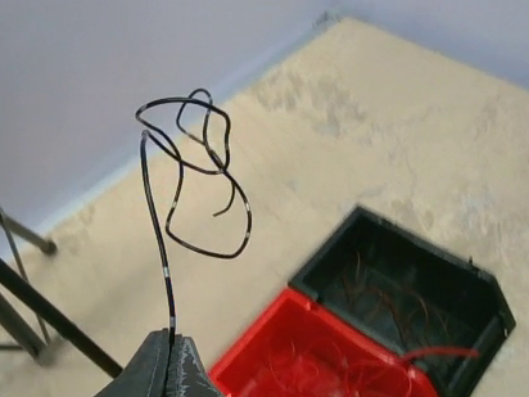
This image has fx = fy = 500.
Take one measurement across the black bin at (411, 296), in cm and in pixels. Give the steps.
Physical span ≈ 18.0 cm
Edge pixels: (333, 234), (490, 361)
Span in the image = √((490 − 333)² + (361 − 234)²) = 202 px
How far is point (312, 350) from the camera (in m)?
0.477
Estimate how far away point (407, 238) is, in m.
0.477
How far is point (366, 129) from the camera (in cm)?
66.9
